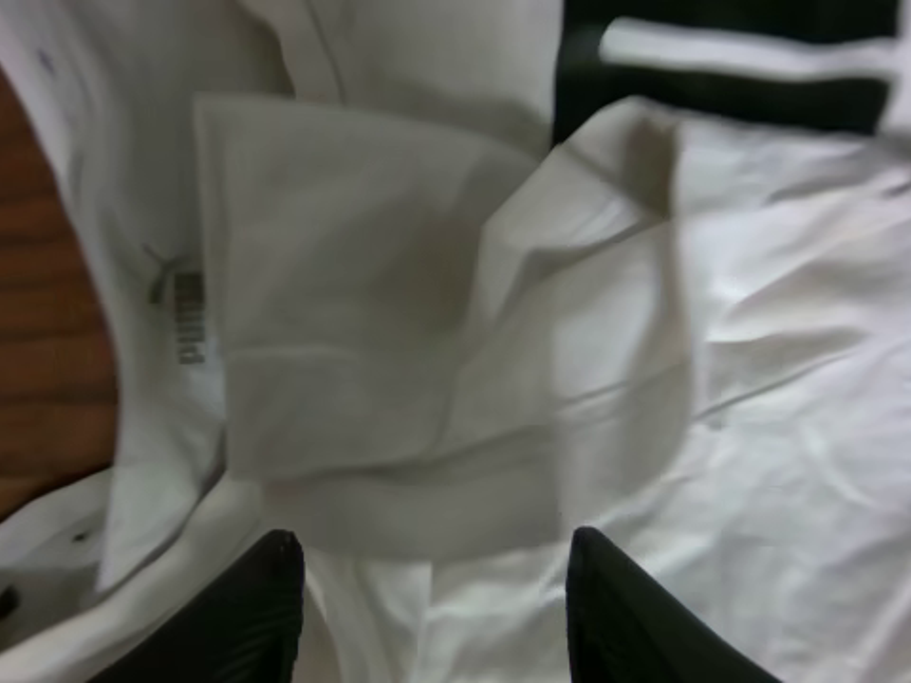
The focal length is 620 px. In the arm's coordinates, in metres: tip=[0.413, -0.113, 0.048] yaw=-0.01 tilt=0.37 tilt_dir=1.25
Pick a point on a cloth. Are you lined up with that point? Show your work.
Cloth: pixel (655, 338)
Going straight down, the gripper lands at: (392, 458)
Offset right in the image ≈ 0.061 m
Offset up in the image ≈ 0.030 m
Image right, in the arm's axes = (cos(yaw), sin(yaw)) = (cos(-0.01), sin(-0.01)) = (1.000, -0.010)
Image up, in the arm's axes = (-sin(yaw), cos(yaw)) = (0.010, 1.000)
Move = offset right * image right + offset up * image up = 0.061 * (1.000, -0.010) + 0.030 * (0.010, 1.000) = (0.061, 0.029) m
Goal = tip + move = (0.413, -0.113) + (0.061, 0.029) = (0.474, -0.084) m
Length of the move = sqrt(0.061^2 + 0.029^2) = 0.068 m
Lined up (within 0.02 m)? 0.068 >= 0.02, so no
